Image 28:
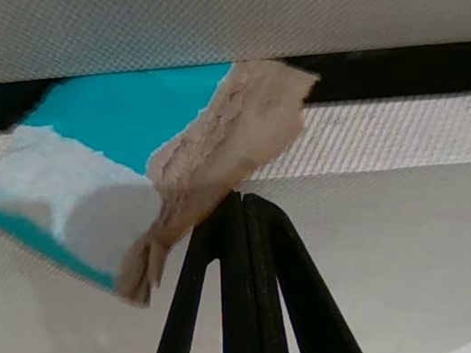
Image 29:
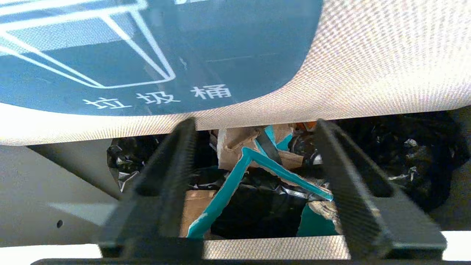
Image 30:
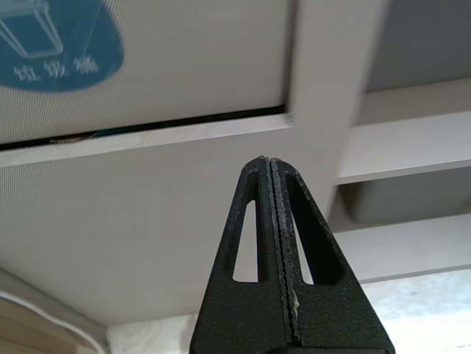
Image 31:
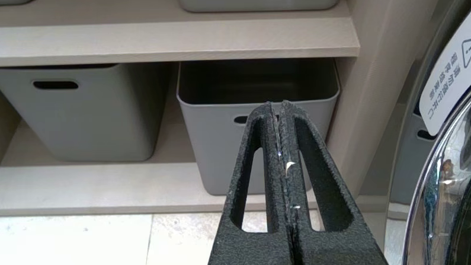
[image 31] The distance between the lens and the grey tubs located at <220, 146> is 671 mm.
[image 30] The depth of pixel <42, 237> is 381 mm.
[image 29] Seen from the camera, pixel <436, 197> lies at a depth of 235 mm.
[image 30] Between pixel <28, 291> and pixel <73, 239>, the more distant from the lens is pixel <28, 291>.
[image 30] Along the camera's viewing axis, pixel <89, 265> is 457 mm out.
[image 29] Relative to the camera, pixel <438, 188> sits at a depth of 229 mm.
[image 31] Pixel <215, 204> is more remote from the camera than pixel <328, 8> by 290 mm.
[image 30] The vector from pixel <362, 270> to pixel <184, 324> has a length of 367 mm.
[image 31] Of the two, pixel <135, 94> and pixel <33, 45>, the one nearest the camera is pixel <33, 45>.
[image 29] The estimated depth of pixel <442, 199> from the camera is 237 mm.
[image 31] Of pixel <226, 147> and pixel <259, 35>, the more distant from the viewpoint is pixel <226, 147>.
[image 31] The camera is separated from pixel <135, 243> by 797 mm.
